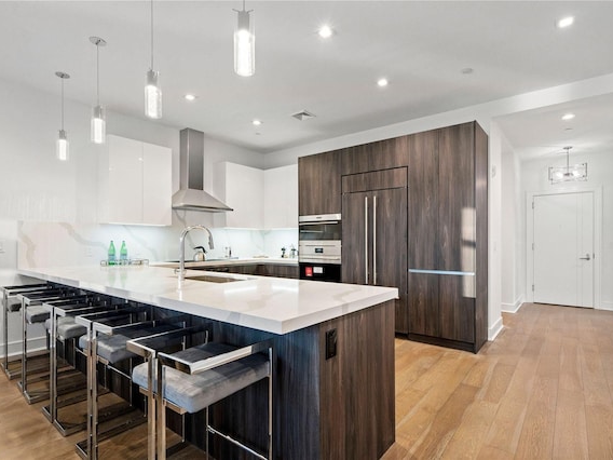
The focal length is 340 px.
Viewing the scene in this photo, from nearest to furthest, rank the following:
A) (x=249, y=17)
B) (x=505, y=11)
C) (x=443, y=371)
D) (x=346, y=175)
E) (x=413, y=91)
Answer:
(x=249, y=17), (x=505, y=11), (x=443, y=371), (x=413, y=91), (x=346, y=175)

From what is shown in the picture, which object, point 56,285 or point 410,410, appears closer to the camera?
point 410,410

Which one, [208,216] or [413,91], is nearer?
[413,91]

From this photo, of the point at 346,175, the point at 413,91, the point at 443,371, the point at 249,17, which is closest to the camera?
the point at 249,17

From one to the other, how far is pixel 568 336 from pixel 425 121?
3.20m

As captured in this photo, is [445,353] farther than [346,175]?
No

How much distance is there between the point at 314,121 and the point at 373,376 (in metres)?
3.68

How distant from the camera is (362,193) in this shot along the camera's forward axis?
4223 mm

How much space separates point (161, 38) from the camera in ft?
8.88

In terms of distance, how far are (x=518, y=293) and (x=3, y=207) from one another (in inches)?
293

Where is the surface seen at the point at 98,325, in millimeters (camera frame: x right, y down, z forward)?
(-1088, 501, 1807)

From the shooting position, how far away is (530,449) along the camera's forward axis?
1.86 meters

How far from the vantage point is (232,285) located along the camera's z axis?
2.08 metres

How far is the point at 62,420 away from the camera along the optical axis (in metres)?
2.29

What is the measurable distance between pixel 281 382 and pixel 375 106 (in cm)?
349

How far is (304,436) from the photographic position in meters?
1.42

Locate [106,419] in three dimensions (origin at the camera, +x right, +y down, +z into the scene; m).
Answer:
(-1.32, 1.25, 2.27)

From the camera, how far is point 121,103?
3.96m

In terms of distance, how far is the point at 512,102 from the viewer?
3.71 meters

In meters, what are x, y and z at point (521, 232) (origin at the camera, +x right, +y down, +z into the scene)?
(4.07, 0.05, 6.27)

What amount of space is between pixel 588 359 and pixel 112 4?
5047 millimetres

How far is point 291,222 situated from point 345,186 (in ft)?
4.73

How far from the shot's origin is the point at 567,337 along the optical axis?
399 centimetres
